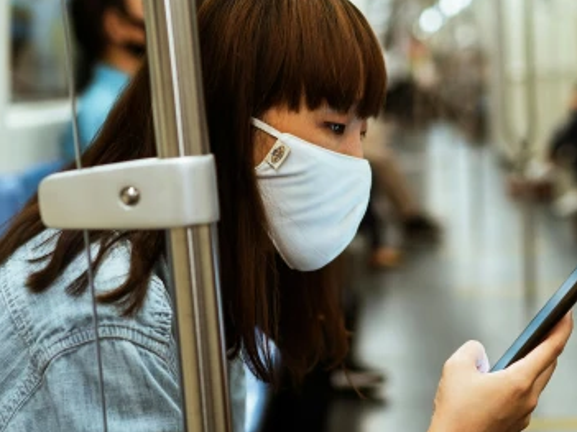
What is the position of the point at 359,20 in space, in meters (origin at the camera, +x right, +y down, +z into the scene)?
(0.07, -0.18, 1.17)

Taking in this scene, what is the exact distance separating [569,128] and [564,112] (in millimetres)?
3447

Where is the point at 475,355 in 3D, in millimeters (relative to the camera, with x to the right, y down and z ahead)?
(170, 127, 1161)

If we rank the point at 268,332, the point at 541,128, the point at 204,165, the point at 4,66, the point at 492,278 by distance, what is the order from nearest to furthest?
the point at 204,165 < the point at 268,332 < the point at 4,66 < the point at 492,278 < the point at 541,128

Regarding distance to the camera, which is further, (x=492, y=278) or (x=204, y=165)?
(x=492, y=278)

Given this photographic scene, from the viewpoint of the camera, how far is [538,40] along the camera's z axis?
1426 centimetres

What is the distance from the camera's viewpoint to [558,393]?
4.37m

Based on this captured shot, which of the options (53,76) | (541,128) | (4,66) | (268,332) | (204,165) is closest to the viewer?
(204,165)

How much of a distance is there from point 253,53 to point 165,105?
0.31 m

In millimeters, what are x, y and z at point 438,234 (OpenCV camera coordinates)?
(1052, 127, 8981)

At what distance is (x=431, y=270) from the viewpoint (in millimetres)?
7342

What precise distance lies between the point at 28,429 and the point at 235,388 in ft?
1.00

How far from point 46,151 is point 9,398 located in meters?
3.45

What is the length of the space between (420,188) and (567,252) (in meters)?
4.62

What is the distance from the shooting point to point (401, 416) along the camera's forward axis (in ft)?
13.3

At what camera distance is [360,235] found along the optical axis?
7318 millimetres

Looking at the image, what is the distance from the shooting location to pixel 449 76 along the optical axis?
25.6 meters

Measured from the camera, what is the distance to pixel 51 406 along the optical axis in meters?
1.00

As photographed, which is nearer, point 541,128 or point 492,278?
point 492,278

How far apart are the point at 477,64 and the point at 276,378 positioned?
20.3 metres

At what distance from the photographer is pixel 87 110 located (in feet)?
12.4

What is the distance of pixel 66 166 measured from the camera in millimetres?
1259

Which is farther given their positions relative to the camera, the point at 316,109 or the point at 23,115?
the point at 23,115
